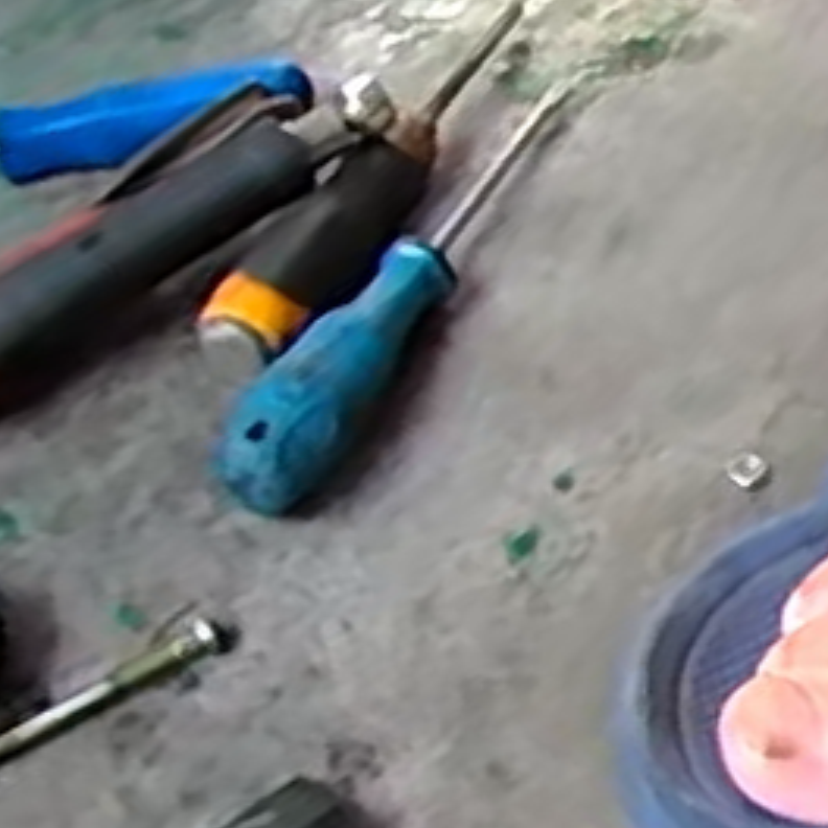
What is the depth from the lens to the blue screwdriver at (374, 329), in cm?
50.7
